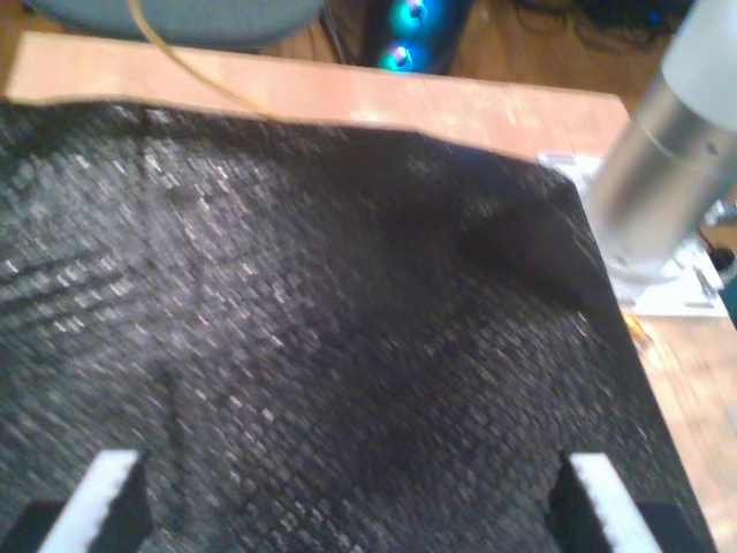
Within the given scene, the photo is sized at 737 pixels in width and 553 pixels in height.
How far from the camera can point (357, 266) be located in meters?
0.454

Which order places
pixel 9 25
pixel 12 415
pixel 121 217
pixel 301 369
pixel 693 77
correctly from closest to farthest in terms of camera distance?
pixel 12 415, pixel 301 369, pixel 121 217, pixel 693 77, pixel 9 25

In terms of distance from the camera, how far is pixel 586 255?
51.2 centimetres

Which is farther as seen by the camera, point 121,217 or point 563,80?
point 563,80

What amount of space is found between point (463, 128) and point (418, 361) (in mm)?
344

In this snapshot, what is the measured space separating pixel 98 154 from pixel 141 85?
7.77 inches

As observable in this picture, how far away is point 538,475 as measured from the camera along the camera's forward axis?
15.73 inches

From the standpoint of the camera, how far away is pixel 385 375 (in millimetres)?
414

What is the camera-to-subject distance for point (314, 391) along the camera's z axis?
0.398 m

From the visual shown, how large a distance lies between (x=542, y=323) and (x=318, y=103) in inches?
13.11

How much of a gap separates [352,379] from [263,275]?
8.7cm

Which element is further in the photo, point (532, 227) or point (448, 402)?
point (532, 227)

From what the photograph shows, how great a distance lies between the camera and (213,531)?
0.344 m

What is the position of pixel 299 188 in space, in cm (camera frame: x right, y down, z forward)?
(-4.8, -6.4, 48.3)

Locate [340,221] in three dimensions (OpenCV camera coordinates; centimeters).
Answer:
(-2.0, -4.0, 47.3)

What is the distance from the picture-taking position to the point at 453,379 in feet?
1.386

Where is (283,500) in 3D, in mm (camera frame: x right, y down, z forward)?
(-44, 111, 360)

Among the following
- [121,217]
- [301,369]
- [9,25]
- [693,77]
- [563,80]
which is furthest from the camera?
[563,80]

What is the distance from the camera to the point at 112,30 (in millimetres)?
1134

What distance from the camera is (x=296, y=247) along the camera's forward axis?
0.452m

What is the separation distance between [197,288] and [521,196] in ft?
0.836

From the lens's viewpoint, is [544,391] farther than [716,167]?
No

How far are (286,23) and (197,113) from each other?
2.590ft
